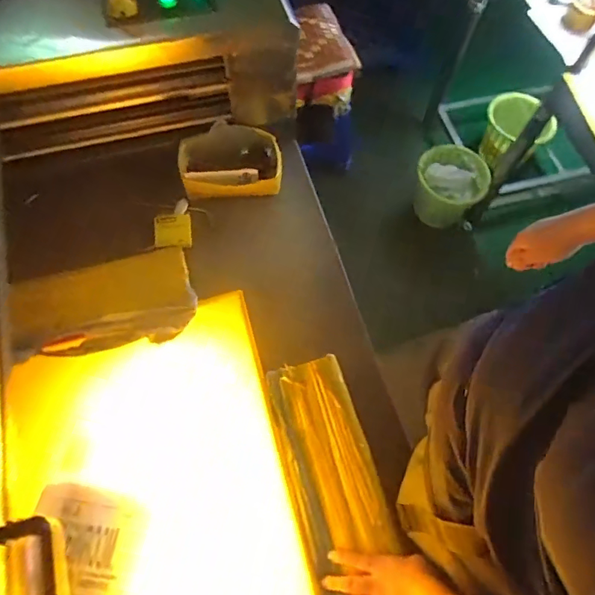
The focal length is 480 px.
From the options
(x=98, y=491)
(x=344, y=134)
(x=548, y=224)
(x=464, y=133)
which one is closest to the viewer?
(x=548, y=224)

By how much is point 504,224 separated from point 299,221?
1.230m

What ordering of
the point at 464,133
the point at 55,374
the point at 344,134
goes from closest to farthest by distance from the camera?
1. the point at 55,374
2. the point at 344,134
3. the point at 464,133

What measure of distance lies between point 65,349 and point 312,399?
0.452m

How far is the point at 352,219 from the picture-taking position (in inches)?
75.07

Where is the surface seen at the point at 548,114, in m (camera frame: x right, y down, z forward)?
(0.809, -0.592, 1.465)

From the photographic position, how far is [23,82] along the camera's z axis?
768mm

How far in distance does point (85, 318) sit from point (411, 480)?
0.641 m

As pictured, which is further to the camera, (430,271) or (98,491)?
(430,271)

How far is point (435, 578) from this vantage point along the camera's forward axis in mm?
615

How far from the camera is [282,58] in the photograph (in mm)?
839

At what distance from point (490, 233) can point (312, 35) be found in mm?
1032

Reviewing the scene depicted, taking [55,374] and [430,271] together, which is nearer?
[55,374]

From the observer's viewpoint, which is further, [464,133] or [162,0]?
[464,133]

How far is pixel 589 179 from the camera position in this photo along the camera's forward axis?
1.773 meters

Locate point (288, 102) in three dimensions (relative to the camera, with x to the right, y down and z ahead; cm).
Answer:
(-1.7, -40.4, 95.6)

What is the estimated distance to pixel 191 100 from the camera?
0.895 metres

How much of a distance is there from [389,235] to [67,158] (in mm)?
1320

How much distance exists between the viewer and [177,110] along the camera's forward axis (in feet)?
2.982

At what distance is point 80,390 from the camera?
0.827 m

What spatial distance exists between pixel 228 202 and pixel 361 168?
3.374 feet

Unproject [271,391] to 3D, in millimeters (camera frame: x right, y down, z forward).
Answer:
(-44, 158, 837)

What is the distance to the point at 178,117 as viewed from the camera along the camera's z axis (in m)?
0.925
